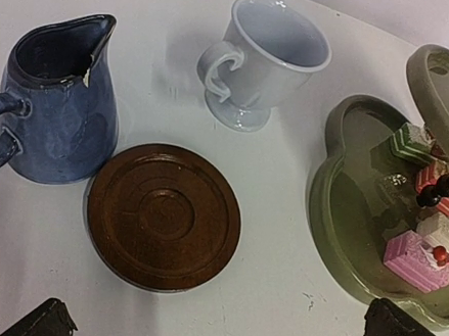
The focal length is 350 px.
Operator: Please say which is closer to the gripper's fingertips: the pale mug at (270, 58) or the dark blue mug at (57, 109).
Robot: The dark blue mug.
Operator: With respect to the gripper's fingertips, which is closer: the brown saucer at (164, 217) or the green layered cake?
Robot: The brown saucer.
